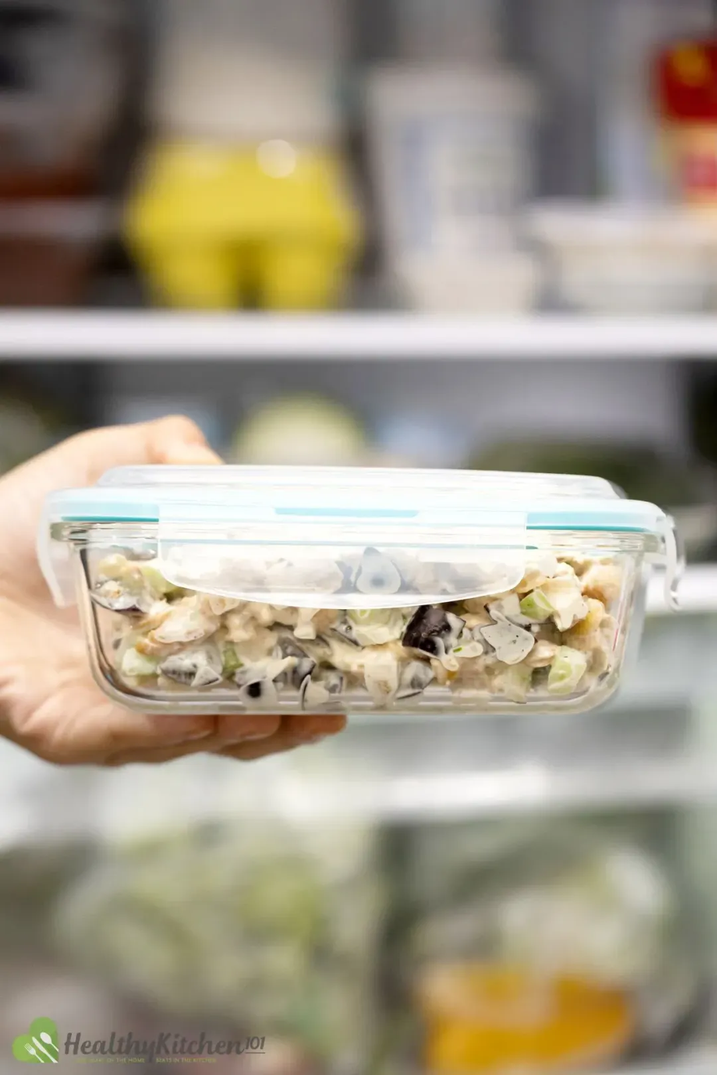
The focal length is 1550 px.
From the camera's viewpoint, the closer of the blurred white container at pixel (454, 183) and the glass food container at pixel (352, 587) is the glass food container.
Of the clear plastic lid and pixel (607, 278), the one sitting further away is pixel (607, 278).
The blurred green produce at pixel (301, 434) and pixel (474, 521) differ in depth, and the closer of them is pixel (474, 521).
